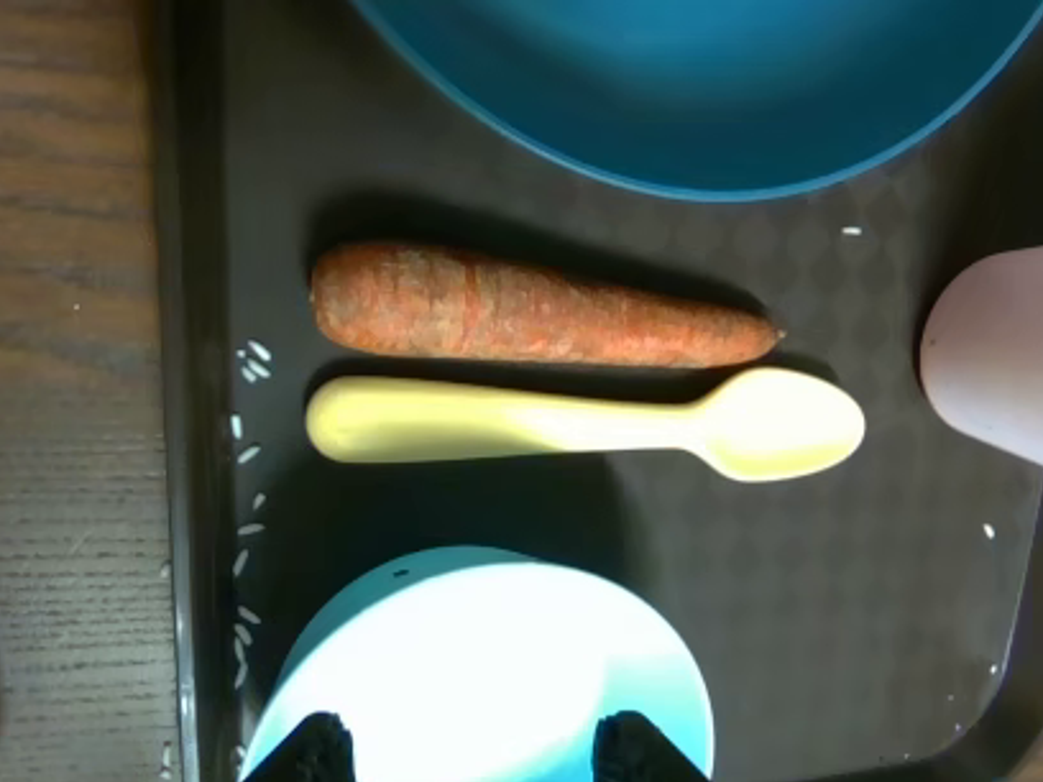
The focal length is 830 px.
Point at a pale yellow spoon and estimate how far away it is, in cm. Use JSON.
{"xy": [775, 425], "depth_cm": 24.0}
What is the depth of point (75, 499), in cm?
20.5
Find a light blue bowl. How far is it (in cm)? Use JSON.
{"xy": [711, 100], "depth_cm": 20.8}
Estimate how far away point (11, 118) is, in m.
0.18
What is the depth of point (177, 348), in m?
0.20
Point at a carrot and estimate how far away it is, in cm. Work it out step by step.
Position in the image: (412, 302)
Edges: (541, 361), (548, 272)
Size in the image = √((548 - 541)² + (361 - 272)²) = 89 px
Physical size ≈ 2.2 cm
Distance = focal length · physical size / size in the image = 830 · 2.2 / 89 = 20.5 cm
